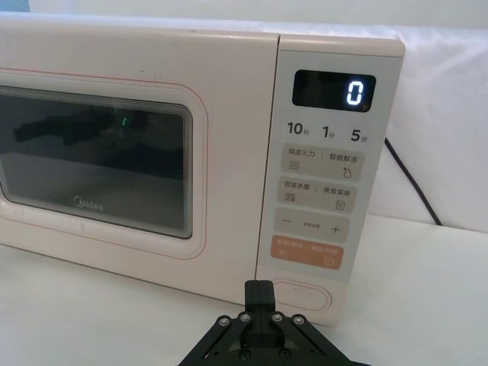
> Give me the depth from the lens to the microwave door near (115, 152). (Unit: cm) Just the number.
27.6
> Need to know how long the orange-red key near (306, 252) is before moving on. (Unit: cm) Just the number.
6.0
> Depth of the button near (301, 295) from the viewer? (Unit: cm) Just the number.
27.3
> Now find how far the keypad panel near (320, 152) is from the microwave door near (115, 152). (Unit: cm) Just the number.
18.4
